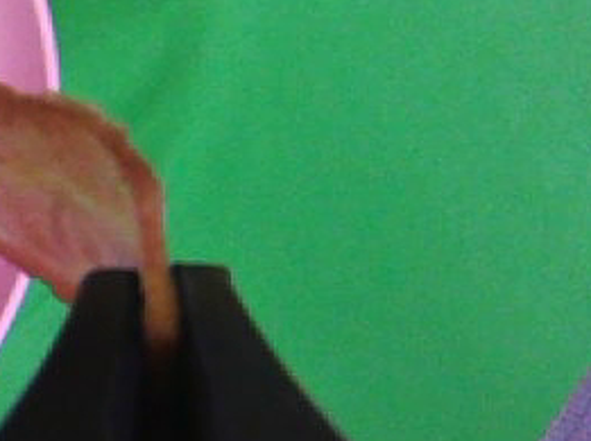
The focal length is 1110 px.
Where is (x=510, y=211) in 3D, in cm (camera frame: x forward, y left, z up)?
(45.2, -8.2, 0.5)

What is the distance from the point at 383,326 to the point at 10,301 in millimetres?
167

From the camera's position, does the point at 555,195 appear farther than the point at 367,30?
Yes

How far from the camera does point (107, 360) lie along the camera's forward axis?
3.80 inches

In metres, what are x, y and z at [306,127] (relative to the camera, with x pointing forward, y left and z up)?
(0.382, -0.004, 0.031)

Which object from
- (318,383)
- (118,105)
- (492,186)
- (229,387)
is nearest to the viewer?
(229,387)

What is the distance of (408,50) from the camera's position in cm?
41.2

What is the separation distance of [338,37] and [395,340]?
0.109 m

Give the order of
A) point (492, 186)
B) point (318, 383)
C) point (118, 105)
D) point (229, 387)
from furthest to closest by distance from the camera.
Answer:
1. point (492, 186)
2. point (318, 383)
3. point (118, 105)
4. point (229, 387)

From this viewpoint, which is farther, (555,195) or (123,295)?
(555,195)

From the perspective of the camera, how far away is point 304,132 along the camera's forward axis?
0.381 m

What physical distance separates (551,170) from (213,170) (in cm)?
16.9

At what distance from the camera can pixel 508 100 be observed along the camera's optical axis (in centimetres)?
44.9

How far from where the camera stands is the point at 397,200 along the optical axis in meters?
0.411

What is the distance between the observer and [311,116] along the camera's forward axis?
1.255ft

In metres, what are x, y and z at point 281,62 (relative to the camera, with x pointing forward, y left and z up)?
(0.373, 0.004, 0.053)

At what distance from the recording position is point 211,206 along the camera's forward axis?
0.357 meters

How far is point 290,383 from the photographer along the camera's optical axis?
9.6 centimetres

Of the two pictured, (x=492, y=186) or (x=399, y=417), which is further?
(x=492, y=186)

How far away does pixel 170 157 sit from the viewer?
0.345 meters

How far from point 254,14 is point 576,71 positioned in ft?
0.556

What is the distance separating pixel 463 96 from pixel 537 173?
0.052 meters

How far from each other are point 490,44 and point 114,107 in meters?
0.174
